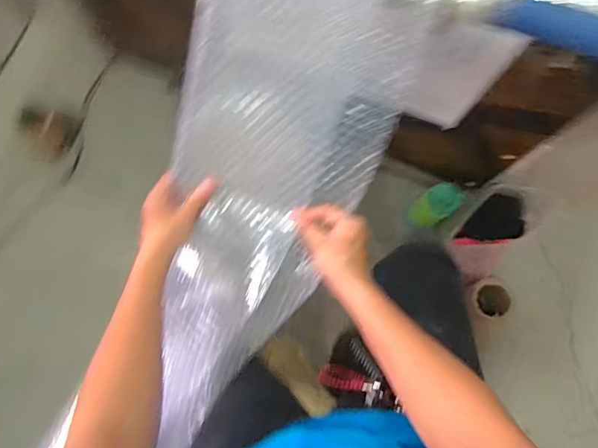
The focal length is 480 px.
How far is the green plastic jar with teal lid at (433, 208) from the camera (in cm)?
109.2
